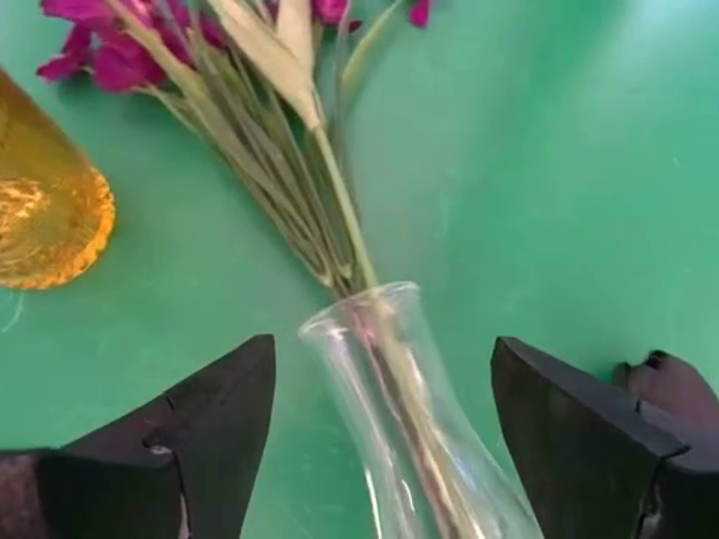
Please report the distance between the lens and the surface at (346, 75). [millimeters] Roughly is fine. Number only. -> 232
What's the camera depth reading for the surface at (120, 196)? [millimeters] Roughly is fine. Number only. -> 216
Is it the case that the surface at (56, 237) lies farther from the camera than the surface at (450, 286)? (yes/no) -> no
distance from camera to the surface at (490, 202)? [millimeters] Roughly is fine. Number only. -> 219
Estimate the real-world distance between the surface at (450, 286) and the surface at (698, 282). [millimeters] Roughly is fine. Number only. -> 106
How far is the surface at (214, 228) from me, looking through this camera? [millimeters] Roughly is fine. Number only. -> 212
